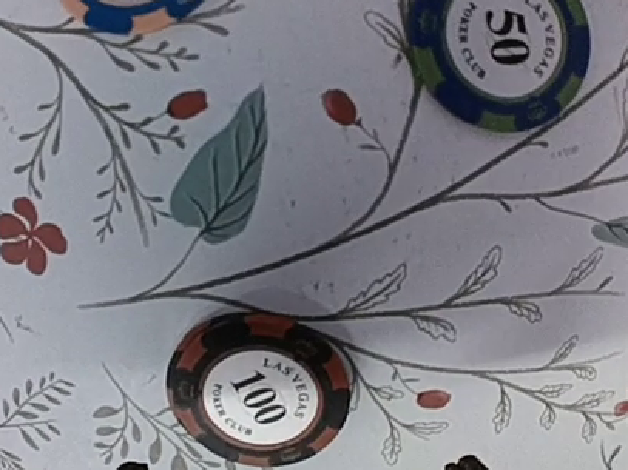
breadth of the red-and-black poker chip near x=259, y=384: 41 millimeters
